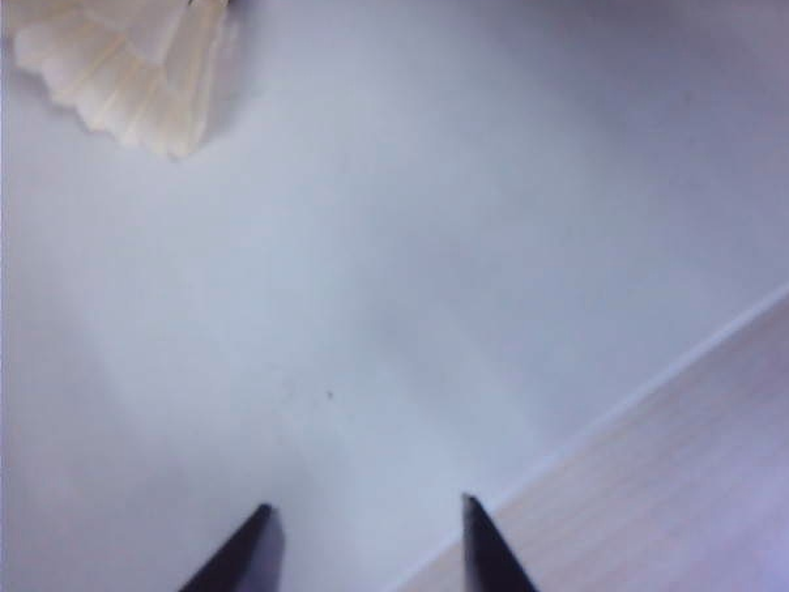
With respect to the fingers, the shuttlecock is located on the left.
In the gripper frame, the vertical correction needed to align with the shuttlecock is 5.8 centimetres up.
